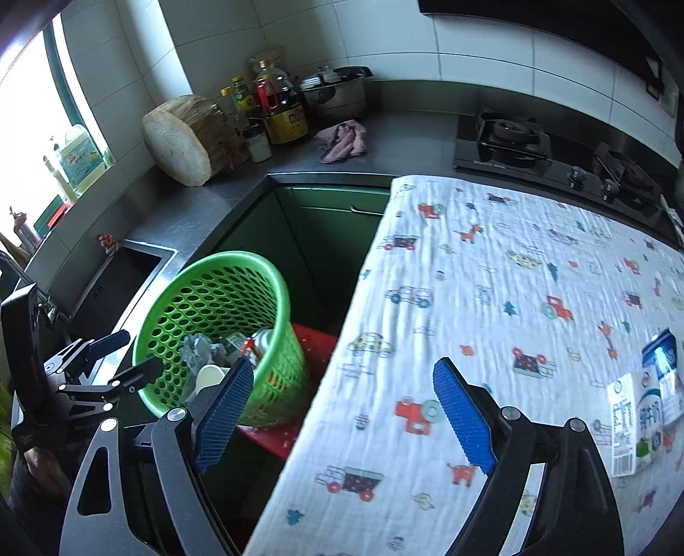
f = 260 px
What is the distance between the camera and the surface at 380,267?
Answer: 0.322 metres.
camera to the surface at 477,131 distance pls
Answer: It's roughly 0.545 metres from the lens.
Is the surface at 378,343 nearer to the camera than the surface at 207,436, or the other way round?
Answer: Pretty sure it's the surface at 207,436.
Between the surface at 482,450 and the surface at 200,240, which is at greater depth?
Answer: I think the surface at 200,240.
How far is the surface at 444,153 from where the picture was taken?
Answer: Around 0.507 metres.
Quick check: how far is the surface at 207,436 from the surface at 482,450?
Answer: My estimate is 0.089 metres.
